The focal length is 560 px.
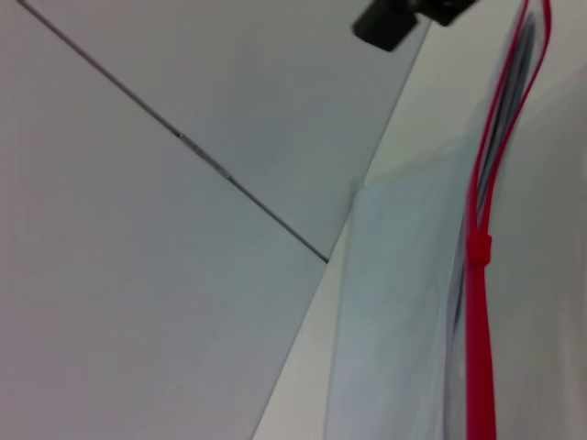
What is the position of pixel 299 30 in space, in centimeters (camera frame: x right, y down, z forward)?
(0.9, -14.1, 41.3)

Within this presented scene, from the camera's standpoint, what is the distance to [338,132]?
0.45m

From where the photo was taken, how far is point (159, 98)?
1.118 feet

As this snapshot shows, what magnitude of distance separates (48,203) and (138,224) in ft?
0.18

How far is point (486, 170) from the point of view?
1.257ft

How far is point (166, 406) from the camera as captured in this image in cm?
35.6

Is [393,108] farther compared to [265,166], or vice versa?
[393,108]

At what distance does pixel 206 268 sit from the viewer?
372 millimetres

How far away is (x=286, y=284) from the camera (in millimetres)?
419

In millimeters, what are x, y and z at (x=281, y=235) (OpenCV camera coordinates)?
(-5, 10, 415)

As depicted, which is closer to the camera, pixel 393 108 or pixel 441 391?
pixel 441 391

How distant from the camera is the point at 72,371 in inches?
12.44

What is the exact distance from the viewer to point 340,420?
0.36 meters

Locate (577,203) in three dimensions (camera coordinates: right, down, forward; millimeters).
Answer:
(170, -11, 332)

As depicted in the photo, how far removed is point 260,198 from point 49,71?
0.16 metres

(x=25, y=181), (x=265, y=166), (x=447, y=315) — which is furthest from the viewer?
(x=265, y=166)

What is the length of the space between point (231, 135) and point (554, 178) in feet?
0.68

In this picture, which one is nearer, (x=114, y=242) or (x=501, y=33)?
(x=114, y=242)

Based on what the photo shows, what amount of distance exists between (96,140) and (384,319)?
0.703 ft

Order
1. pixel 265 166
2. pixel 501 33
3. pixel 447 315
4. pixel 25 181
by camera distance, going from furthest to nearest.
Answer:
pixel 501 33, pixel 265 166, pixel 447 315, pixel 25 181

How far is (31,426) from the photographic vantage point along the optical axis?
30.2 cm

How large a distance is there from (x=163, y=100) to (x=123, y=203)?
0.224ft

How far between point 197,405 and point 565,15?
1.269ft
